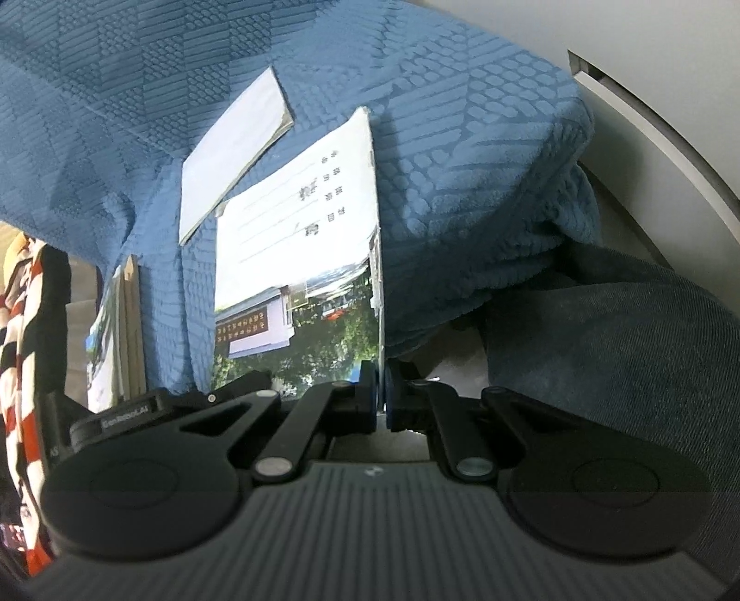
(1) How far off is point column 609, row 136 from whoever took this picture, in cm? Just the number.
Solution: 30.6
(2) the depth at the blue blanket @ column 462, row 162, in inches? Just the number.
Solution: 7.0
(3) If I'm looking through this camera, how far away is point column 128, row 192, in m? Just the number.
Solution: 0.483
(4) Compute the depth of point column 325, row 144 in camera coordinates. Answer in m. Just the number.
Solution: 0.240
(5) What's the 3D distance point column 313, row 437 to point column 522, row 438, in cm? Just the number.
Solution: 4.4
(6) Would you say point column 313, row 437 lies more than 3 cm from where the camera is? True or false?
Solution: True.
